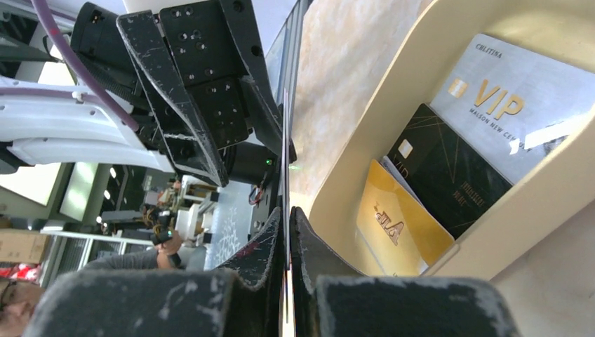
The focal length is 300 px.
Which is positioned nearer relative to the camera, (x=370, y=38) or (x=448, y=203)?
(x=448, y=203)

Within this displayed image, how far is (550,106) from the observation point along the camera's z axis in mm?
117

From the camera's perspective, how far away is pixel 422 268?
14.9 cm

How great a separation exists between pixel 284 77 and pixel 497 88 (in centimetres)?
41.9

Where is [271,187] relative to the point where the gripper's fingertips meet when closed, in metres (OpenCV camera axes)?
(-0.034, 0.004, 0.290)

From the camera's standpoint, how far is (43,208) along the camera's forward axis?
3460 millimetres

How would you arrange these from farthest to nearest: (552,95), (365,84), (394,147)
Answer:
(365,84) > (394,147) > (552,95)

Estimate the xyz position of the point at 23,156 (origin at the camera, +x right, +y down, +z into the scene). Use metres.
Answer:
(-0.357, -0.018, 0.391)

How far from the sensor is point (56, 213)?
3.52m

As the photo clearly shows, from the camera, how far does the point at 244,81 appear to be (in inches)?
7.74

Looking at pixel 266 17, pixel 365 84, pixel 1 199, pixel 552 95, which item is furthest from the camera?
pixel 1 199

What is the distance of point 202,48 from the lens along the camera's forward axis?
19.8 cm

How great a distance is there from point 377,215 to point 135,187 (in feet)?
15.57

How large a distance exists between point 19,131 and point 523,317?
0.49 meters

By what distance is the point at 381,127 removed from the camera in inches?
7.41

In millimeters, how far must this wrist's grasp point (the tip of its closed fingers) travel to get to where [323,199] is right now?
73

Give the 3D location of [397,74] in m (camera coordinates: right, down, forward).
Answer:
(0.055, -0.053, 0.168)

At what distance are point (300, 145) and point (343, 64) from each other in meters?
0.12

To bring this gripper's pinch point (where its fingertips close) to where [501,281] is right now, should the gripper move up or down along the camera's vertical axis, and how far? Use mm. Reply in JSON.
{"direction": "down", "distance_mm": 28}

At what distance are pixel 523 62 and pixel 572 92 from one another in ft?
0.09

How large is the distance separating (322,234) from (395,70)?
12.2cm

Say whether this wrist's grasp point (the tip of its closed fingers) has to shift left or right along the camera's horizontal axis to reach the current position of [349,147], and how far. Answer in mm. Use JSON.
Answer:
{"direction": "right", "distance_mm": 37}

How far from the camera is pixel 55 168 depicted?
3.63m

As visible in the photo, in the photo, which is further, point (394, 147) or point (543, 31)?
point (394, 147)

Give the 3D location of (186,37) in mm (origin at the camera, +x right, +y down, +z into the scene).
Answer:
(-72, -86, 195)

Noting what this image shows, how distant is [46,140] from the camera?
1.238 feet

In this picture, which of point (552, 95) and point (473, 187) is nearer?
point (552, 95)
